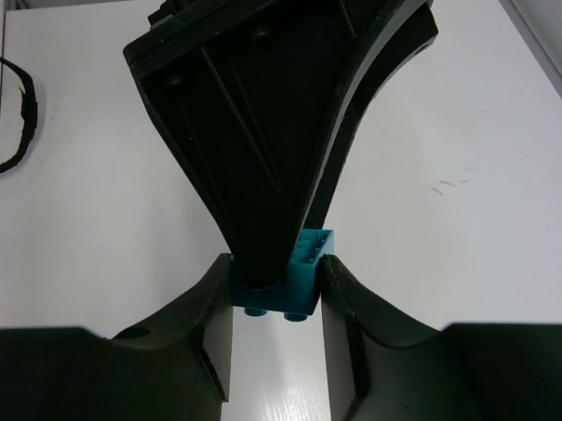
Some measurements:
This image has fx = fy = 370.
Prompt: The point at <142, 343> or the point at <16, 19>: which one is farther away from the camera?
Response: the point at <16, 19>

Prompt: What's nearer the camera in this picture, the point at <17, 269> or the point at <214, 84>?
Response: the point at <214, 84>

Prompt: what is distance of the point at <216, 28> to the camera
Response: 97 millimetres

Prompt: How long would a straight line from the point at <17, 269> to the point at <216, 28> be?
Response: 357 millimetres

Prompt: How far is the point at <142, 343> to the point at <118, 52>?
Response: 489 millimetres

